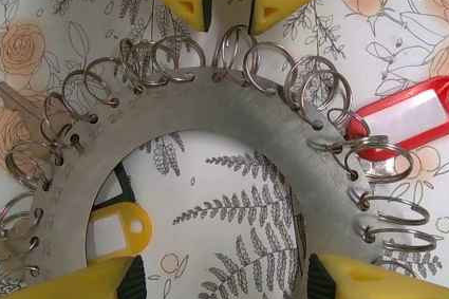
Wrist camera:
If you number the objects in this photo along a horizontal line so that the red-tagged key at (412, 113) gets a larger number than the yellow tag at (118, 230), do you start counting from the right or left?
left
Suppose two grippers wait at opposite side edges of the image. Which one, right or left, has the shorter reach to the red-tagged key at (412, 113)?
right
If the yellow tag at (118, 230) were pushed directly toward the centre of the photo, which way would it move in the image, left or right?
right
